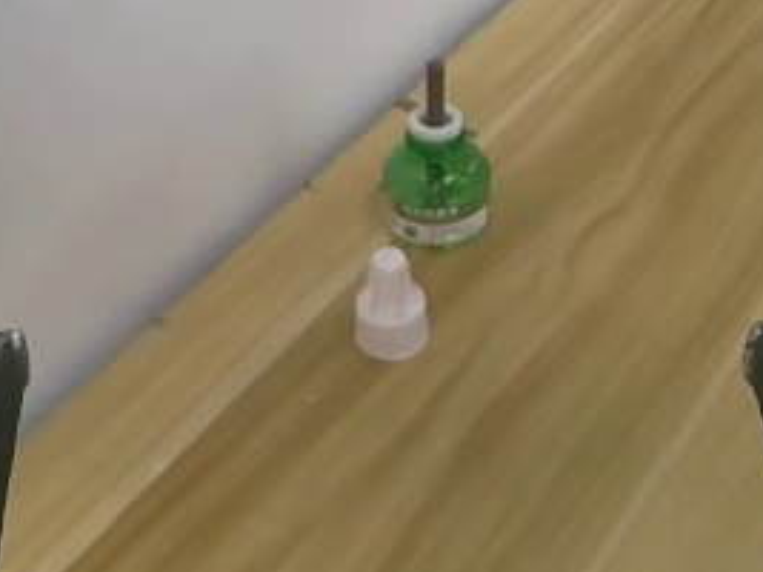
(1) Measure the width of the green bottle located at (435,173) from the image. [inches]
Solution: 1.6 in.
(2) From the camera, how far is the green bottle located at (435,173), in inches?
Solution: 18.6 in.
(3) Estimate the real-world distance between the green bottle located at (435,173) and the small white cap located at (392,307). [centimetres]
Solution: 6.9 cm.
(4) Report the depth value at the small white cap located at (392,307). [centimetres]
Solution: 43.7 cm.
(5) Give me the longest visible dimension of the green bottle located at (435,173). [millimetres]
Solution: 81 mm.
